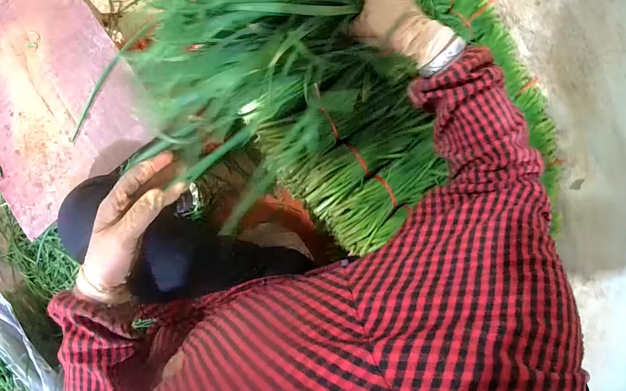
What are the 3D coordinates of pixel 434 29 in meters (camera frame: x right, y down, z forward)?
(0.128, -0.157, 0.278)

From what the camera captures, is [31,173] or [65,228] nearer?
[65,228]

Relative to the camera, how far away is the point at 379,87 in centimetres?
54.7

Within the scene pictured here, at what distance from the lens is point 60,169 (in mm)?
396

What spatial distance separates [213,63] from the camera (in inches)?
10.85

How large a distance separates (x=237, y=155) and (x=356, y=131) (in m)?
0.327

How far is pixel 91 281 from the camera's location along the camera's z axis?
256mm

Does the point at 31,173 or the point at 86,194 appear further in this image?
the point at 31,173

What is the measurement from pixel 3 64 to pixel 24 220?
0.288 metres

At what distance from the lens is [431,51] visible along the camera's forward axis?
11.07 inches

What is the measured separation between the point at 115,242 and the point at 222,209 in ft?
1.754

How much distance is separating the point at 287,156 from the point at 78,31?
424 millimetres

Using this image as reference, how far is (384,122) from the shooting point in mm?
581

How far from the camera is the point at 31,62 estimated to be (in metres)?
0.358

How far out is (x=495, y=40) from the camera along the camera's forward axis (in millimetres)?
638

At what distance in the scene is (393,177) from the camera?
59.4 centimetres

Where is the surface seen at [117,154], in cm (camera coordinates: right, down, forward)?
(-29.0, -5.8, 42.3)

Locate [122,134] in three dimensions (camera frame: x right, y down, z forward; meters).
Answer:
(-0.281, -0.088, 0.420)

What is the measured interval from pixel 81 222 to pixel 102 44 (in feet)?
0.927

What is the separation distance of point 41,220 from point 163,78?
1.185ft
